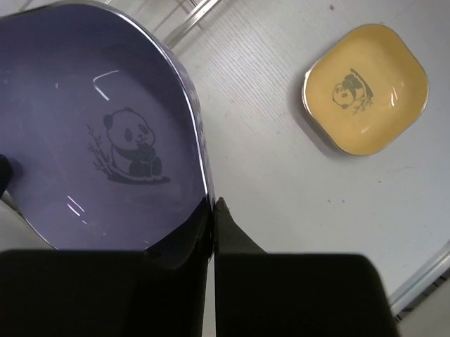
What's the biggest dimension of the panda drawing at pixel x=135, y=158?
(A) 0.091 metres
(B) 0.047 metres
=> B
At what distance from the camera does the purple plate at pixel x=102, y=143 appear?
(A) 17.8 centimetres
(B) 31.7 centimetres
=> A
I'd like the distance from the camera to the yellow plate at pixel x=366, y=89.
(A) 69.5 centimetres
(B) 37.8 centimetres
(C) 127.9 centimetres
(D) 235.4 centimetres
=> B
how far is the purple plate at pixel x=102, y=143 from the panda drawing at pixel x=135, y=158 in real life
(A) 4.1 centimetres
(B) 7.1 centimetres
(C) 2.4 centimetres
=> C
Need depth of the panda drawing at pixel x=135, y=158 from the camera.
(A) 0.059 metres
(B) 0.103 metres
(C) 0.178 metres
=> C
